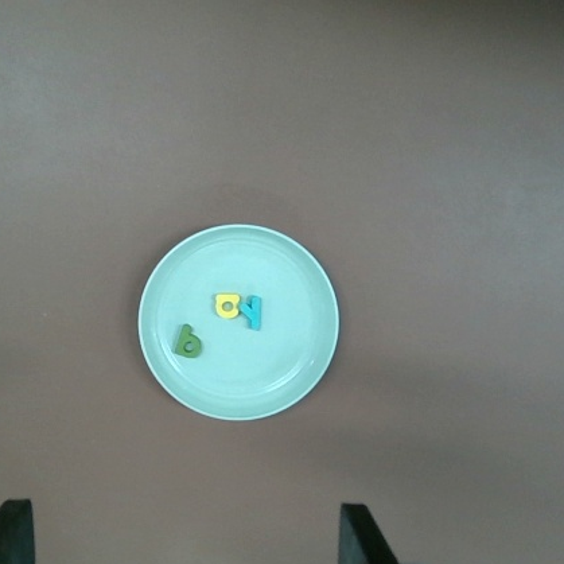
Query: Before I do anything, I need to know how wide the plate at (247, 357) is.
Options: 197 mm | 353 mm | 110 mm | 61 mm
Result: 197 mm
